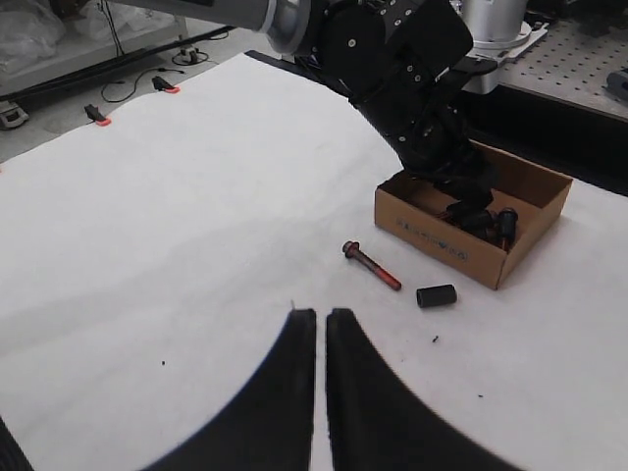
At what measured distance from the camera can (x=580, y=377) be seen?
1.329 feet

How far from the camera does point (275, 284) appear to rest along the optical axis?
0.50 metres

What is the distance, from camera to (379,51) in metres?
0.38

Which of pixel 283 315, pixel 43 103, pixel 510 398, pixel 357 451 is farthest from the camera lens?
pixel 43 103

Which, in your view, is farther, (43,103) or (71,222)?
(43,103)

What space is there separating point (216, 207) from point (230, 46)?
2440 millimetres

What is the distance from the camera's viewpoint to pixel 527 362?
418 mm

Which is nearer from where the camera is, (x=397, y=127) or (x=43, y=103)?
(x=397, y=127)

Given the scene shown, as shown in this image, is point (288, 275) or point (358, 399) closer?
point (358, 399)

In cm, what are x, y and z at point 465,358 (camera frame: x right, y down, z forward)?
(12.9, 12.7, 42.3)

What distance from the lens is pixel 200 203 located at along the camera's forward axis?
0.60 metres

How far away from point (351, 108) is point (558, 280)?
0.40 m

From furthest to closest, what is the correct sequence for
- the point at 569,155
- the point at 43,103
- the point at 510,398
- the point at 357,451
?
1. the point at 43,103
2. the point at 569,155
3. the point at 510,398
4. the point at 357,451

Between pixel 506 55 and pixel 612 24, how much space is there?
0.734 ft

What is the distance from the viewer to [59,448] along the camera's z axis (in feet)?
1.25

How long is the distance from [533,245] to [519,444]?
0.21m

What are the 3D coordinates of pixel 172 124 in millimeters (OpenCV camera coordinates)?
(-226, -139, 741)

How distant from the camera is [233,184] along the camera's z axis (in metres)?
0.62

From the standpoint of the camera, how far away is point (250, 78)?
0.84 m

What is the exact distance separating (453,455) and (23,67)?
8.919ft

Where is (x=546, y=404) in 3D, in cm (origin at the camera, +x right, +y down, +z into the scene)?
(18.3, 15.4, 38.9)

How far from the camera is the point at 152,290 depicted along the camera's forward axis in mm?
498
